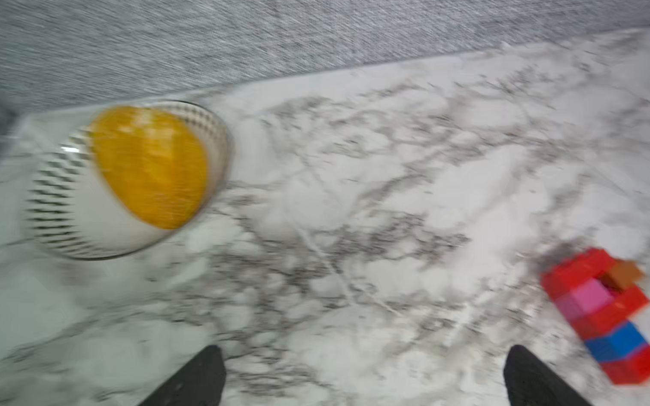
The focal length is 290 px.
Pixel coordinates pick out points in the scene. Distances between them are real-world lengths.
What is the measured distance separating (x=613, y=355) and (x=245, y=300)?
0.32 m

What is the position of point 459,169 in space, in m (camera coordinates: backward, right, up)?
(-0.335, 0.166, 0.038)

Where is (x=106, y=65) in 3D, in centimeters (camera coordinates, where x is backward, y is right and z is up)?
(-43.5, -29.8, 18.0)

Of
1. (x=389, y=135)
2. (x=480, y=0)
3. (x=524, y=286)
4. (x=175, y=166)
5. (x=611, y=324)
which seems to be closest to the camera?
(x=611, y=324)

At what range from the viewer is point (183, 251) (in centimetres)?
30.9

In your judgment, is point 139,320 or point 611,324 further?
point 139,320

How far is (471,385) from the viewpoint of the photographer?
237 mm

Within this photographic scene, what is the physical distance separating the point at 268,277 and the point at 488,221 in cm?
24.1

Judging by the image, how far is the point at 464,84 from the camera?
0.40 meters

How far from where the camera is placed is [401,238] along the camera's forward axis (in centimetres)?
30.0

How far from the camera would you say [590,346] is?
0.23 m

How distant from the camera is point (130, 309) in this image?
0.29 m

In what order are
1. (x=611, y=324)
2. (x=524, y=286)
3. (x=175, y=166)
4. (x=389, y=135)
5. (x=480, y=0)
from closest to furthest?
1. (x=611, y=324)
2. (x=524, y=286)
3. (x=175, y=166)
4. (x=389, y=135)
5. (x=480, y=0)

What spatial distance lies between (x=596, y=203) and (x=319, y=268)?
330mm

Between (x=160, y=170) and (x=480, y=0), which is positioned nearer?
(x=160, y=170)

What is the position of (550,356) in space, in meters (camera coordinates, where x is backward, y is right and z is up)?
(-0.241, 0.205, -0.130)

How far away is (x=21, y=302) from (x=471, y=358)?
40.5 centimetres

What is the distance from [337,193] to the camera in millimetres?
329

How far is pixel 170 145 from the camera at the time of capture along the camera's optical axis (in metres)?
0.31

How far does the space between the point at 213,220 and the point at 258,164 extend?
7.9 centimetres

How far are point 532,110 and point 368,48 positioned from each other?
262mm

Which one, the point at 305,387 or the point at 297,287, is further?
the point at 297,287

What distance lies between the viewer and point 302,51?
453 mm
